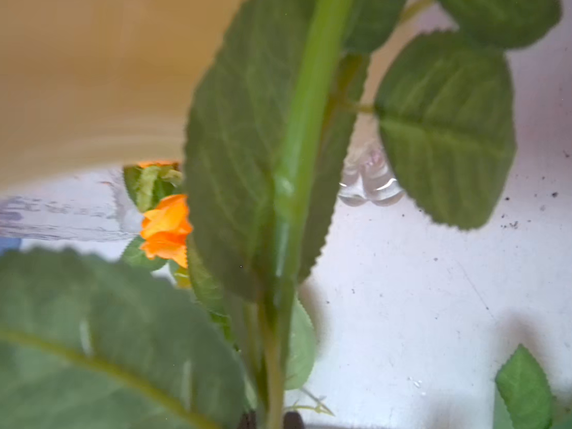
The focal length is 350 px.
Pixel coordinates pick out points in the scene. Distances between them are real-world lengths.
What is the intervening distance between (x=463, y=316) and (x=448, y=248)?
0.116 ft

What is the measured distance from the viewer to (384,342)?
0.212 meters

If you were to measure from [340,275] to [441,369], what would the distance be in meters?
0.076

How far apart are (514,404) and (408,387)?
5.3 cm

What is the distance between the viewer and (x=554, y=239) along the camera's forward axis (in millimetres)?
176

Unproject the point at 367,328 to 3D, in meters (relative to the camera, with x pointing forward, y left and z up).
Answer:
(0.218, -0.051, -0.068)

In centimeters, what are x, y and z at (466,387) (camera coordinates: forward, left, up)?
(18.8, -9.8, -8.8)

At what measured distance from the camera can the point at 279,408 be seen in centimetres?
7.3

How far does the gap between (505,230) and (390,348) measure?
0.089 m

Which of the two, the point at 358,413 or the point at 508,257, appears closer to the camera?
the point at 508,257

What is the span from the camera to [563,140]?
178mm

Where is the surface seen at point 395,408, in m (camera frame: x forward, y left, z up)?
(0.206, -0.065, -0.109)

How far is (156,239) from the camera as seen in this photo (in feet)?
0.793

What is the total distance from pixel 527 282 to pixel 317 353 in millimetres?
127

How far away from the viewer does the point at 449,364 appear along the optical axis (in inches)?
7.61

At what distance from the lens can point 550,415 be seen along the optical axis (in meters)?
0.165

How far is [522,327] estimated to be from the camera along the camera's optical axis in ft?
0.586

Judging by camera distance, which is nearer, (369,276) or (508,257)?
(508,257)

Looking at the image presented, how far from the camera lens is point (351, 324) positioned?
8.78 inches
